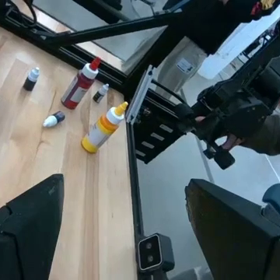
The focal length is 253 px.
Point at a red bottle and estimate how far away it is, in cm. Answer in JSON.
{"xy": [80, 84], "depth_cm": 46.9}
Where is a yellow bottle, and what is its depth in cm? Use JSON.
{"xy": [103, 129], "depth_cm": 42.9}
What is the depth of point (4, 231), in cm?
6.0
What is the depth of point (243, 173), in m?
3.018
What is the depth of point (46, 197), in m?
0.081
